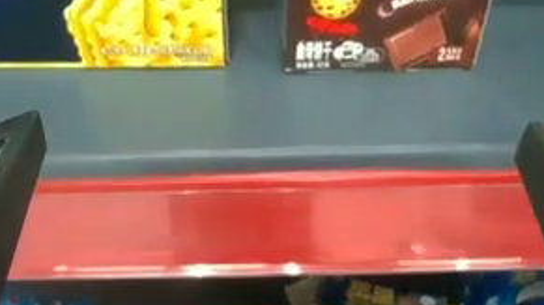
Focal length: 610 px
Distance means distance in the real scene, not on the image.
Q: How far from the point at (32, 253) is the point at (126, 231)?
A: Roughly 1.5 inches.
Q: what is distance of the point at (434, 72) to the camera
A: Roughly 11.5 inches.
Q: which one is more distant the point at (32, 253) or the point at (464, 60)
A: The point at (464, 60).
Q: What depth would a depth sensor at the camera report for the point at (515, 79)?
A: Roughly 11.5 inches.
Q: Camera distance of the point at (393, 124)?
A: Roughly 10.1 inches.
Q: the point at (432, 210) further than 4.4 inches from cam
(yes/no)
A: Yes.
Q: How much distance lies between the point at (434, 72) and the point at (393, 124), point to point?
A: Roughly 2.0 inches.
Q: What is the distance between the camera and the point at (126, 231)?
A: Roughly 9.2 inches.
